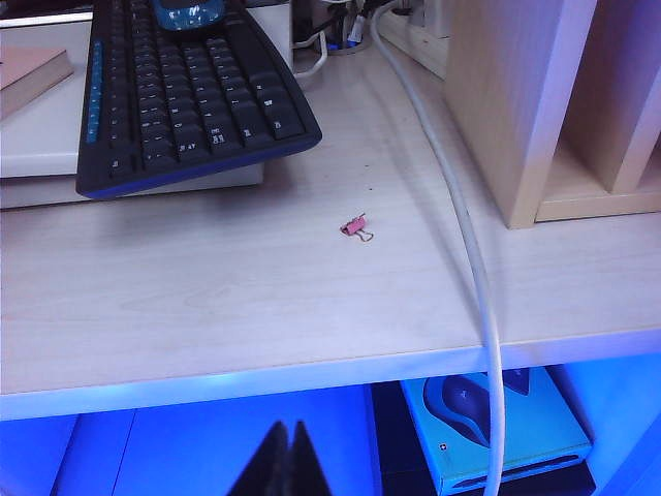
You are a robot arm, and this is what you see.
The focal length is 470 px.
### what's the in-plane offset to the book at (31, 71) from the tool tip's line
left by 24.9 centimeters; up by 0.2 centimeters

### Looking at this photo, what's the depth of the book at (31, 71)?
about 38.7 centimeters

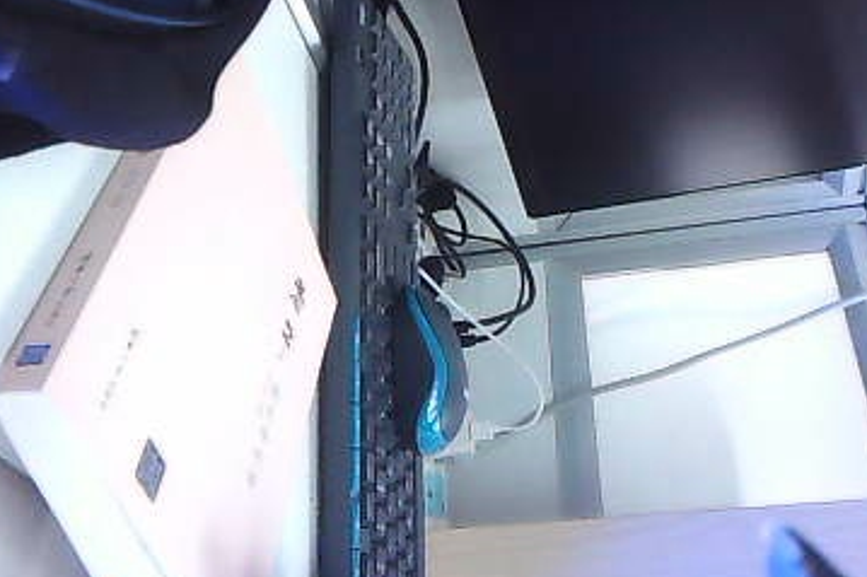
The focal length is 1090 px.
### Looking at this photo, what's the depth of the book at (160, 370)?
about 35.7 centimeters

